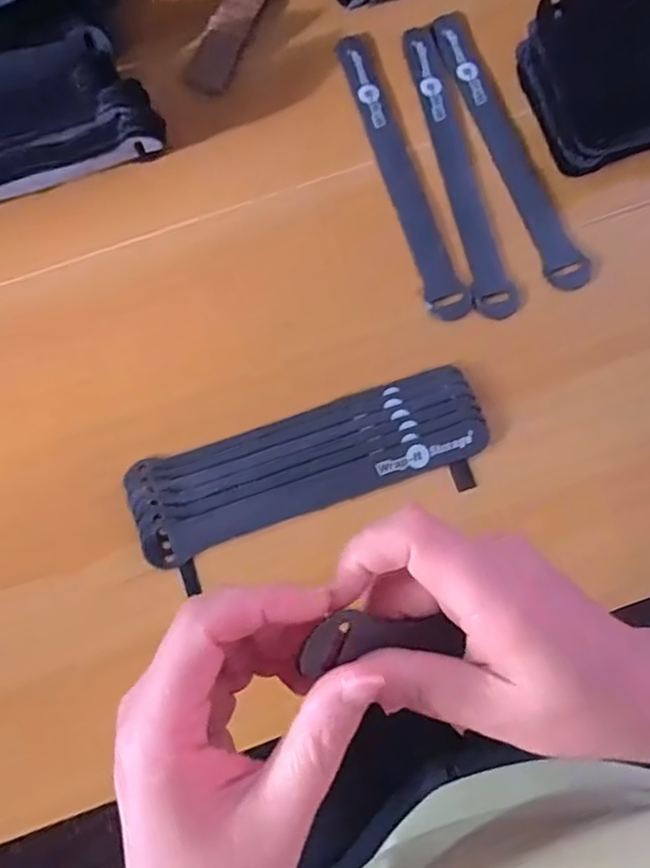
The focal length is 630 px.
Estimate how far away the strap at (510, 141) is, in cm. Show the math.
Endpoints: (441, 15), (577, 288)
True size ≈ 19.1 cm
Size in the image = √((577 − 441)² + (288 − 15)²) = 305 px
Depth = focal length × true size ÷ size in the image = 630 × 19.1 ÷ 305 = 39.5 cm
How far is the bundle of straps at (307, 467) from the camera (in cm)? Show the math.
Endpoints: (133, 521), (474, 393)
True size ≈ 20.7 cm
Size in the image = √((474 − 133)² + (521 − 393)²) = 364 px
Depth = focal length × true size ÷ size in the image = 630 × 20.7 ÷ 364 = 35.8 cm
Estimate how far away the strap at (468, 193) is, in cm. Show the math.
Endpoints: (420, 27), (501, 319)
True size ≈ 18.8 cm
Size in the image = √((501 − 420)² + (319 − 27)²) = 303 px
Depth = focal length × true size ÷ size in the image = 630 × 18.8 ÷ 303 = 39.1 cm
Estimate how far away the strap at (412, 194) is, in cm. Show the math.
Endpoints: (344, 37), (456, 319)
True size ≈ 19.0 cm
Size in the image = √((456 − 344)² + (319 − 37)²) = 303 px
Depth = focal length × true size ÷ size in the image = 630 × 19.0 ÷ 303 = 39.5 cm
